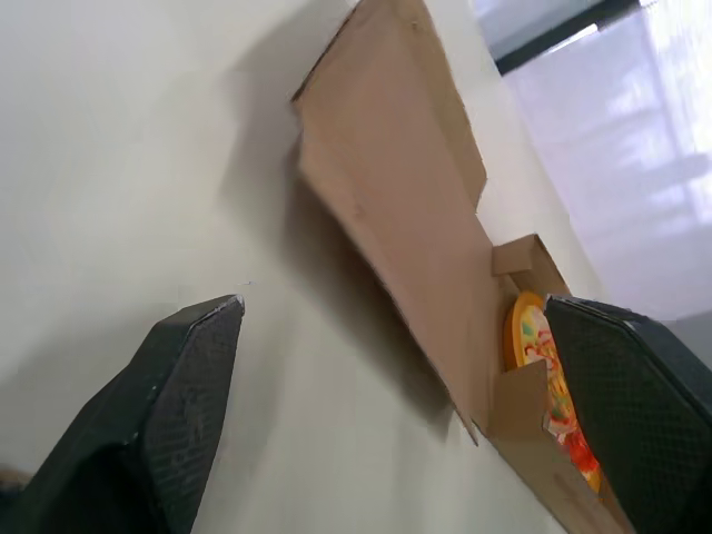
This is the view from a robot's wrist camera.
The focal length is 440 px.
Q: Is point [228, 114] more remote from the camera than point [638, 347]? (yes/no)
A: Yes.
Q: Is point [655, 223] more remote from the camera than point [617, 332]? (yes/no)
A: Yes.
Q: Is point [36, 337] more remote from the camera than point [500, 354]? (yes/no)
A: No.
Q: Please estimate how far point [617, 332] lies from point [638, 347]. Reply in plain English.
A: The distance is about 0.2in.
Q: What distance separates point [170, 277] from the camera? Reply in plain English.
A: The depth is 4.6in.
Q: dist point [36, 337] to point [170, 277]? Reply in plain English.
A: 1.4in
